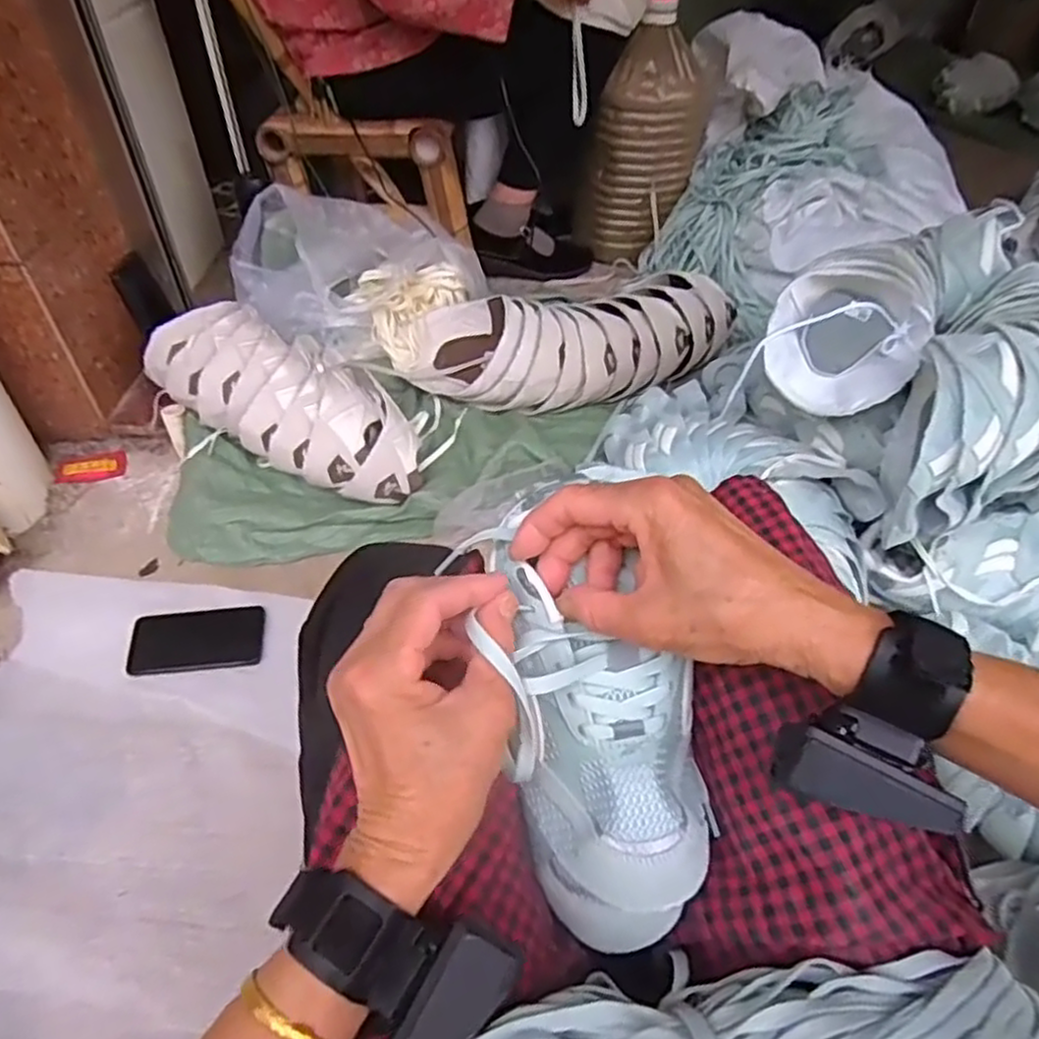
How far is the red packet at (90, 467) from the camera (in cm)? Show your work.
Opposite edges: (54, 474), (127, 462)
Physical size parallel to the image plane ≈ 10.6 cm
Size in pixels = √((127 − 54)² + (474 − 462)²) = 74 px
Focal length ≈ 710 px
Distance from the camera = focal length × physical size ÷ size in pixels = 710 × 10.6 ÷ 74 = 101.7 cm
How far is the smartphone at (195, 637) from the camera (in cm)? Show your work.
Opposite edges: (129, 647), (265, 633)
Physical size parallel to the image plane ≈ 16.7 cm
Size in pixels = √((265 − 129)² + (647 − 633)²) = 137 px
Distance from the camera = focal length × physical size ÷ size in pixels = 710 × 16.7 ÷ 137 = 86.5 cm
